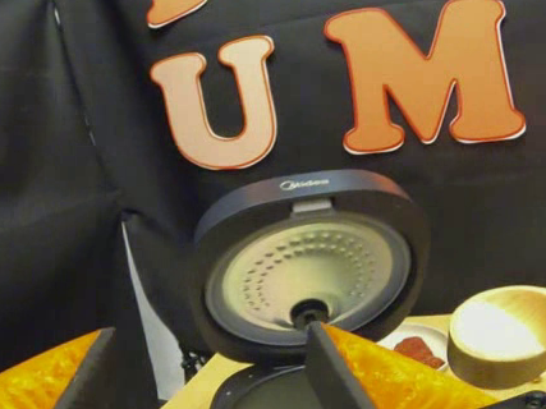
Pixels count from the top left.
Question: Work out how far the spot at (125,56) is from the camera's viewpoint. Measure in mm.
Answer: 961 mm

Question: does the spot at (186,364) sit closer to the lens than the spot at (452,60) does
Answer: no

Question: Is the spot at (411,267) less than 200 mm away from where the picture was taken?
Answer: no

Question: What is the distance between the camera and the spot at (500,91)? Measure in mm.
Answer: 642 mm

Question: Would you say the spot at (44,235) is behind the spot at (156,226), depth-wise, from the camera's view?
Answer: no

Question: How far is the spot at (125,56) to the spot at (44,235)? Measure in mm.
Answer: 568 mm

